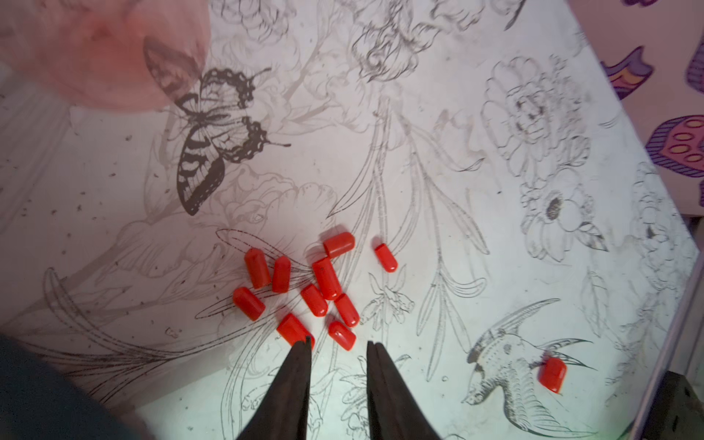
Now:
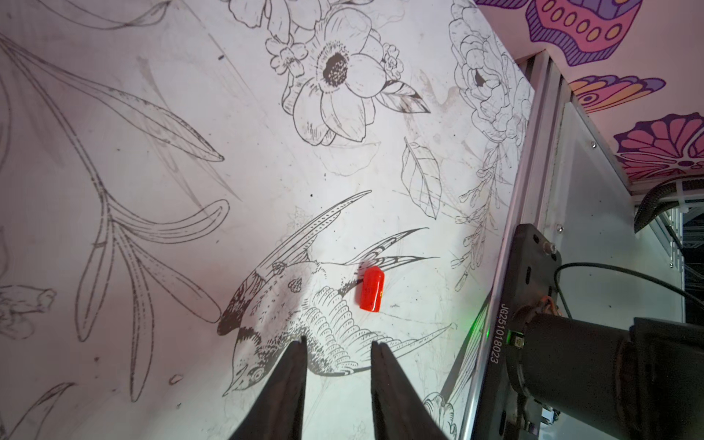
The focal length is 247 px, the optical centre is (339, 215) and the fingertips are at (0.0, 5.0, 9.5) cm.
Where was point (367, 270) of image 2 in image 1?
[549, 358]
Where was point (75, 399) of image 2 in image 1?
[408, 366]
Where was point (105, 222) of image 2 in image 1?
[437, 274]
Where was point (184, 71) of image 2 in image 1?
[482, 198]
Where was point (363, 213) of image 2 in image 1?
[553, 314]
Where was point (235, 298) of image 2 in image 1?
[478, 342]
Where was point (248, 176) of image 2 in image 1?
[497, 267]
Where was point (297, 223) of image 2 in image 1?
[515, 307]
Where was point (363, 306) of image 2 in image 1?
[541, 383]
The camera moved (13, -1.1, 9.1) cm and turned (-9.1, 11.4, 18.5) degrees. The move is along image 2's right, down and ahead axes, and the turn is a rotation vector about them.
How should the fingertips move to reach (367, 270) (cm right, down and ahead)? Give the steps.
Match in image 1: (549, 358)
Lens distortion: small
With the camera's turn undone = (549, 358) rotated by (9.1, -11.4, -18.5) degrees = (490, 243)
Shift in x = 490 − 367 = 123 px
Pixels from centre = 490 − 339 = 151 px
Depth = (focal length × move right − pixels from centre × move ahead) ÷ shift = (247 × 13 − 151 × 9.1) ÷ 123 = (3211 − 1374.1) ÷ 123 = 1836.9 ÷ 123 = 14.9 cm
Right of the camera ≈ 1.7 cm
Down from the camera ≈ 3.1 cm
From the fingertips = (right, down, depth) − fingertips = (1.7, 3.1, 14.9) − (0.0, 5.0, 9.5) = (1.7, -1.9, 5.4) cm
If I closed now, would that point be between the fingertips? no
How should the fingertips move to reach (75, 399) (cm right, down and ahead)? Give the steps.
Match in image 1: (408, 366)
Lens distortion: small
With the camera's turn undone = (408, 366) rotated by (9.1, -11.4, -18.5) degrees = (388, 293)
Shift in x = 388 − 75 = 313 px
Pixels from centre = 388 − 339 = 49 px
Depth = (focal length × move right − pixels from centre × move ahead) ÷ shift = (247 × 13 − 49 × 9.1) ÷ 313 = (3211 − 445.9) ÷ 313 = 2765.1 ÷ 313 = 8.8 cm
Right of the camera ≈ -9.4 cm
Down from the camera ≈ 6.2 cm
From the fingertips = (right, down, depth) − fingertips = (-9.4, 6.2, 8.8) − (0.0, 5.0, 9.5) = (-9.4, 1.2, -0.7) cm
If I closed now, would that point be between the fingertips? no
